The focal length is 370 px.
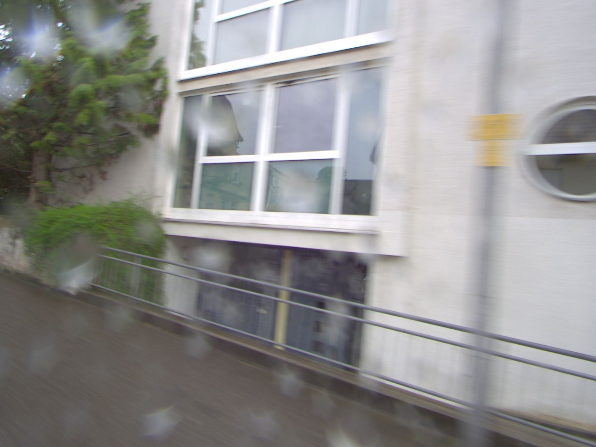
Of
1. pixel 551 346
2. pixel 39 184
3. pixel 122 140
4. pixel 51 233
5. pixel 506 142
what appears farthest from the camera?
pixel 122 140

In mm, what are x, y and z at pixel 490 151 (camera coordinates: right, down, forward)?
(1525, -552, 3037)

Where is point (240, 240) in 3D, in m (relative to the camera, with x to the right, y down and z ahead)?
(-1.01, 0.28, 6.38)

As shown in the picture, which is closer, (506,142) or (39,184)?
(506,142)

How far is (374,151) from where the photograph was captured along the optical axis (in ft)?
18.4

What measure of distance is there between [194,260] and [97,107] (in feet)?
11.6

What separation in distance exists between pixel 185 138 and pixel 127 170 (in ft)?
5.42

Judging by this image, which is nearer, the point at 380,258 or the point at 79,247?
the point at 380,258

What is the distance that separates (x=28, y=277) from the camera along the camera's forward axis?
21.2ft

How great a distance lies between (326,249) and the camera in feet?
18.6

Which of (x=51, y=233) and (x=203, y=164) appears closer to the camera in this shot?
(x=51, y=233)

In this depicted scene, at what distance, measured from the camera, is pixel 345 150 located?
5876 millimetres

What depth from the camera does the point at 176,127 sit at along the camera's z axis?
7.44 meters

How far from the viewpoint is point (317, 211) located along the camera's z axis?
589 centimetres

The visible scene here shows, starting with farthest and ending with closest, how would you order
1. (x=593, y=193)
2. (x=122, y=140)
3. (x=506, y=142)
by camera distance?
1. (x=122, y=140)
2. (x=593, y=193)
3. (x=506, y=142)

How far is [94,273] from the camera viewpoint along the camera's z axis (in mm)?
5859

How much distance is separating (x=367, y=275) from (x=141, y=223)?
5.77m

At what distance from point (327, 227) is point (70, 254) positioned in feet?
13.9

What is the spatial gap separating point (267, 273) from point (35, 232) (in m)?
4.86

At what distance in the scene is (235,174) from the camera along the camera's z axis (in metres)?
6.65

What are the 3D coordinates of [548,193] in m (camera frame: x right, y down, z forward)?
(3.06, -0.34, 4.71)

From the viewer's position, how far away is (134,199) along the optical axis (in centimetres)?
695

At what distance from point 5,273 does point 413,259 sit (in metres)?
7.68
